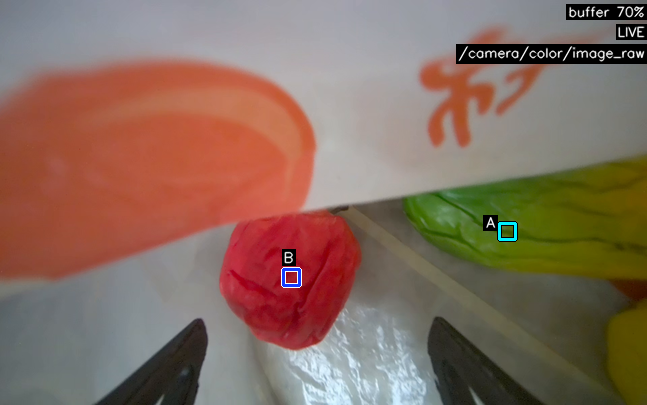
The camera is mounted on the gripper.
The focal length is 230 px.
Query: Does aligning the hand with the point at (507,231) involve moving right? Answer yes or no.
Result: Yes.
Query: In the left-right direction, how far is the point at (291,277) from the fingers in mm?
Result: Left by 11 millimeters.
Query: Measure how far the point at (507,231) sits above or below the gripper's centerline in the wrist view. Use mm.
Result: Up by 35 millimeters.
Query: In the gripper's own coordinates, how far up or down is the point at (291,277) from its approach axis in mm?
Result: Up by 13 millimeters.
